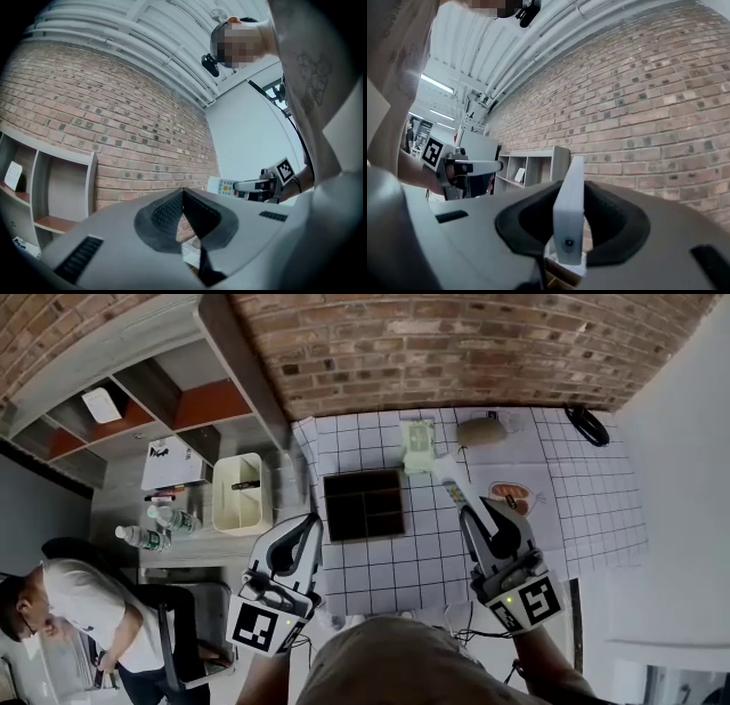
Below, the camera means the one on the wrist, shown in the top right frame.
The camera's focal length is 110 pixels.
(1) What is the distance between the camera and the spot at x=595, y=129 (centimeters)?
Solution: 60.0cm
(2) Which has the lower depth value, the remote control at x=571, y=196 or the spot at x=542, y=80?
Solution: The remote control at x=571, y=196
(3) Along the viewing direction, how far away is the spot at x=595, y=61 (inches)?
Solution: 27.1in
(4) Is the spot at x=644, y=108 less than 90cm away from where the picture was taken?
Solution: Yes
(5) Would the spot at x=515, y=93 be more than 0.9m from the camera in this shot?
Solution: Yes
